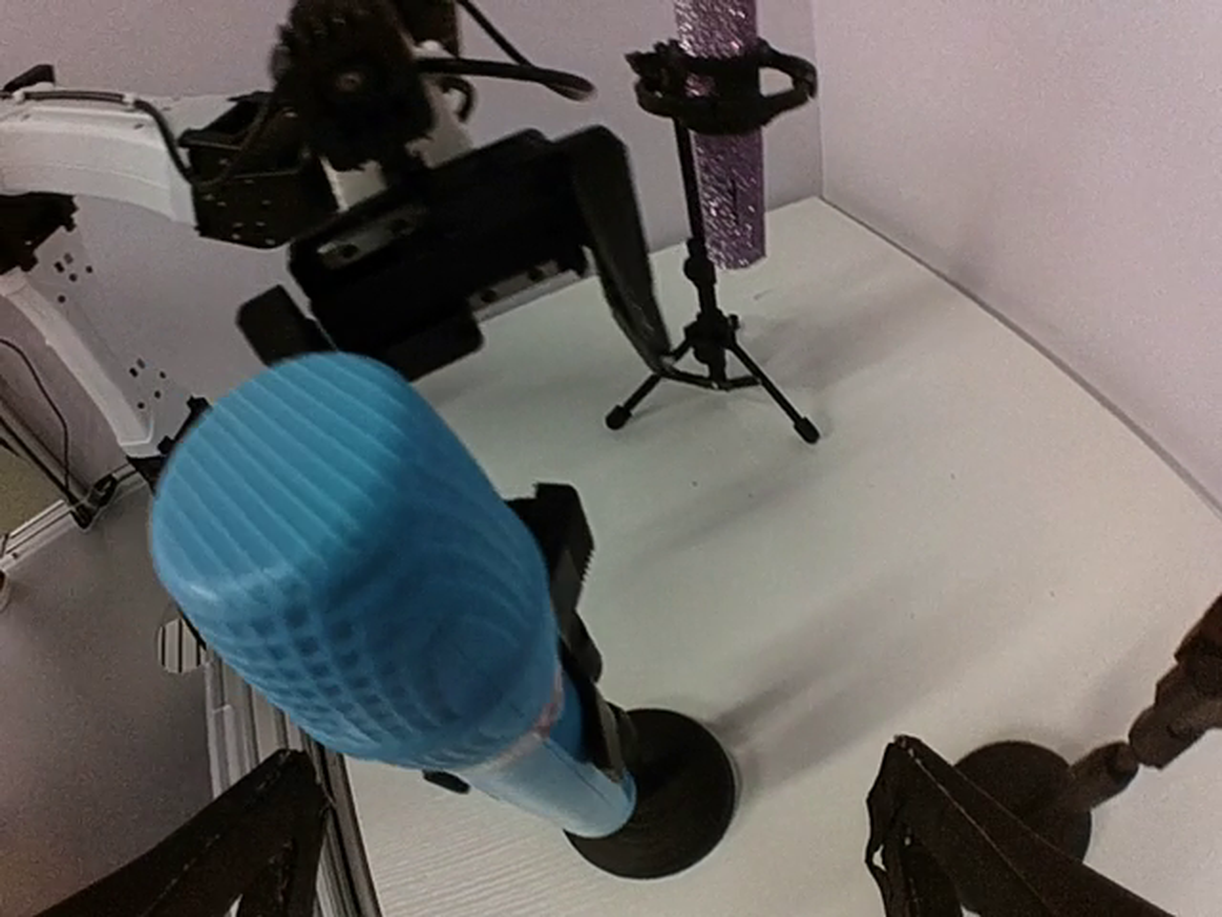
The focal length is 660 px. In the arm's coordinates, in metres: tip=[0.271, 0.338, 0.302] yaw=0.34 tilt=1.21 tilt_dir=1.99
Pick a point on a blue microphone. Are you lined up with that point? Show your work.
Blue microphone: at (340, 553)
Spot straight below the gripper: (704, 902)
Error right in the image ≈ -0.011 m
Error up in the image ≈ 0.008 m
Image right, in the arm's axes = (cos(yaw), sin(yaw)) = (cos(0.34), sin(0.34)) = (0.943, 0.333)
Image up, in the arm's axes = (-sin(yaw), cos(yaw)) = (-0.333, 0.943)
Move = error right · image right + error up · image up = -0.011 · (0.943, 0.333) + 0.008 · (-0.333, 0.943) = (-0.013, 0.004) m
New position = tip + move = (0.271, 0.338) + (-0.013, 0.004) = (0.258, 0.342) m
Length of the move = √((-0.013)² + 0.004²) = 0.014 m
Lined up (within 0.02 m)? 0.014 < 0.02, so yes
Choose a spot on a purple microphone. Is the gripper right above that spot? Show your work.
Purple microphone: at (715, 27)
Spot straight below the gripper: (704, 902)
Error right in the image ≈ 0.071 m
Error up in the image ≈ 0.311 m
Image right, in the arm's axes = (cos(yaw), sin(yaw)) = (cos(0.34), sin(0.34)) = (0.943, 0.333)
Image up, in the arm's axes = (-sin(yaw), cos(yaw)) = (-0.333, 0.943)
Move = error right · image right + error up · image up = 0.071 · (0.943, 0.333) + 0.311 · (-0.333, 0.943) = (-0.037, 0.317) m
New position = tip + move = (0.271, 0.338) + (-0.037, 0.317) = (0.234, 0.655) m
Length of the move = √((-0.037)² + 0.317²) = 0.319 m
Lined up (within 0.02 m)? 0.319 ≥ 0.02, so no
